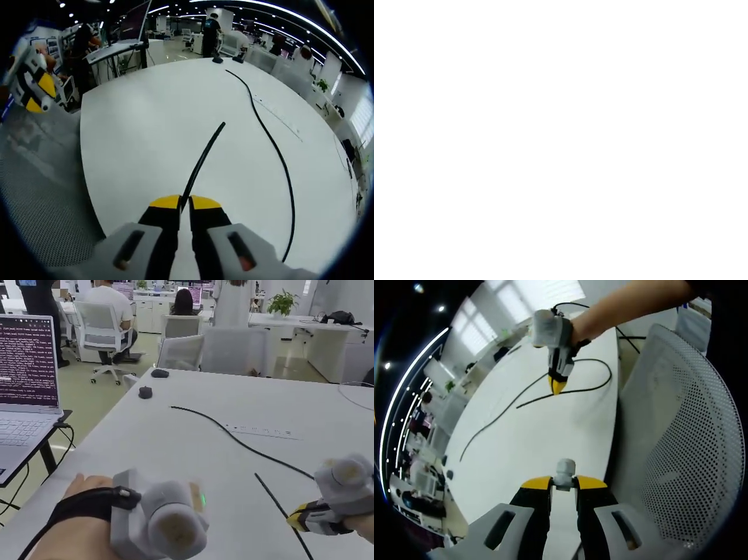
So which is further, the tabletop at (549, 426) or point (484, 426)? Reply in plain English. Farther: point (484, 426)
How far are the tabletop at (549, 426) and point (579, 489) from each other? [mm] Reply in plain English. It comes to 290 millimetres.
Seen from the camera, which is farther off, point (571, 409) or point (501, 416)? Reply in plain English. Point (501, 416) sits farther back.
